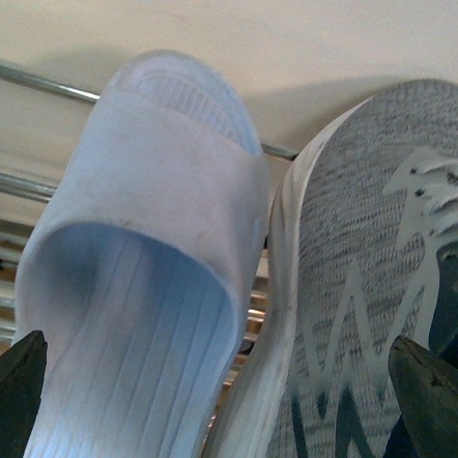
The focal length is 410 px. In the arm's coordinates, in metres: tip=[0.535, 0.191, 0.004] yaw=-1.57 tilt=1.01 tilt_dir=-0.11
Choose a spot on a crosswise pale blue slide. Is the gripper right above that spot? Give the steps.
Crosswise pale blue slide: pixel (137, 268)
Where the gripper would land: (177, 386)
Offset right in the image ≈ -0.018 m
Offset up in the image ≈ 0.042 m
Image right, in the arm's axes = (cos(yaw), sin(yaw)) = (cos(-1.57), sin(-1.57)) = (0.001, -1.000)
Image up, in the arm's axes = (-sin(yaw), cos(yaw)) = (1.000, 0.001)
Move = offset right · image right + offset up · image up = -0.018 · (0.001, -1.000) + 0.042 · (1.000, 0.001) = (0.042, 0.018) m
Target = tip + move = (0.535, 0.191) + (0.042, 0.018) = (0.577, 0.209) m
Length of the move = √(0.042² + 0.018²) = 0.046 m
Lined up (within 0.02 m)? 0.046 ≥ 0.02, so no
